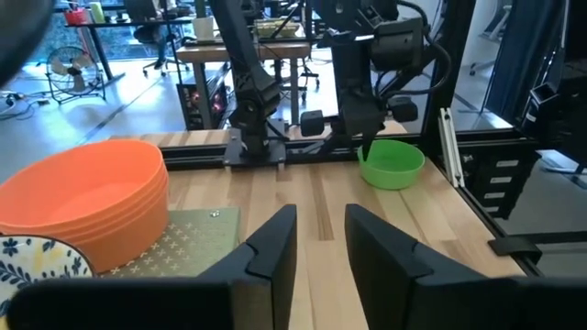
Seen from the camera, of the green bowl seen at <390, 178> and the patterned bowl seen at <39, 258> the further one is the green bowl.
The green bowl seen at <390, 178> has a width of 11 centimeters.
